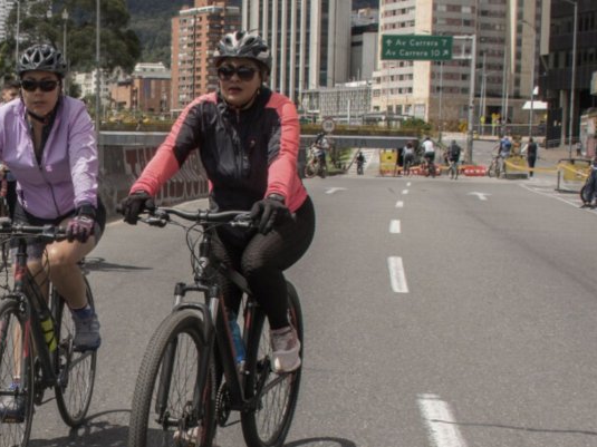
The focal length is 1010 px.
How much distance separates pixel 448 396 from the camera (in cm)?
570

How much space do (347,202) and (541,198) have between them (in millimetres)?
7363

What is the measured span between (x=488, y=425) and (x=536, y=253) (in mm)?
8880

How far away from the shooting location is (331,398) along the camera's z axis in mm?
5576

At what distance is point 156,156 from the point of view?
4.09 meters

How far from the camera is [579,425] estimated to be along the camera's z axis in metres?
5.17

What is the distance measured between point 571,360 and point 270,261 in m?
3.44

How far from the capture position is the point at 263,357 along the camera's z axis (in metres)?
4.45

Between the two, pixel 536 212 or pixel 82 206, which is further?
pixel 536 212

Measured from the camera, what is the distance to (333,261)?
479 inches

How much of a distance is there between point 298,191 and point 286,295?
47cm

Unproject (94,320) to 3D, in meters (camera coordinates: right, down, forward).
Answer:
(-0.97, 0.46, 4.79)

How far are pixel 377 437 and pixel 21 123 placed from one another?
7.31ft

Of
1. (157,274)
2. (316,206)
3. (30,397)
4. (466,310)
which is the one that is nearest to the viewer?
(30,397)

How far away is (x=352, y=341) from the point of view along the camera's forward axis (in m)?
7.21

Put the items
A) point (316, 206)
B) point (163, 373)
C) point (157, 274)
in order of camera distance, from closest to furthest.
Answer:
1. point (163, 373)
2. point (157, 274)
3. point (316, 206)

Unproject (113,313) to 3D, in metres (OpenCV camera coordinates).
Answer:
(-1.47, 0.72, 8.02)

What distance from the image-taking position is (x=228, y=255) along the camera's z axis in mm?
4148

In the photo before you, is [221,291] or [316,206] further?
[316,206]

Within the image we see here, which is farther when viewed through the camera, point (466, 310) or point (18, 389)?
point (466, 310)

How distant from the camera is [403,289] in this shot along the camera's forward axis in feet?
32.9

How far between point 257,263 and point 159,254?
8676 millimetres

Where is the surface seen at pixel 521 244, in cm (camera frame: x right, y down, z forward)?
(332, 31, 1491)
